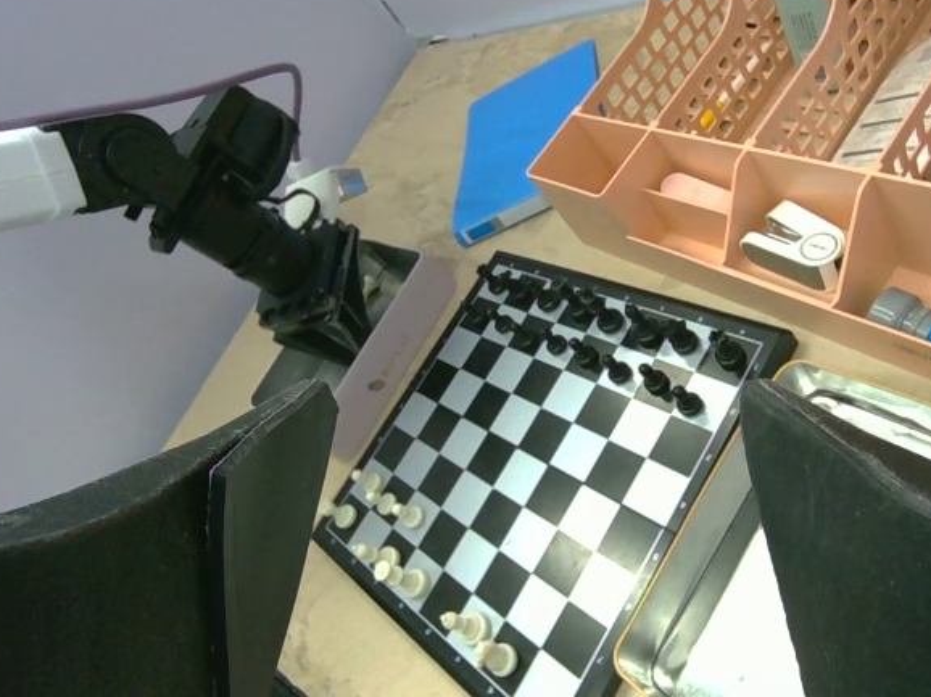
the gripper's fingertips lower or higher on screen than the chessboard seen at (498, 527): higher
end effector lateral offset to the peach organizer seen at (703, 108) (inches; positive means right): 4.9
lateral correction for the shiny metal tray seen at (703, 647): right
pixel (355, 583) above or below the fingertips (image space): below
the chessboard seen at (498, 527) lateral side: left
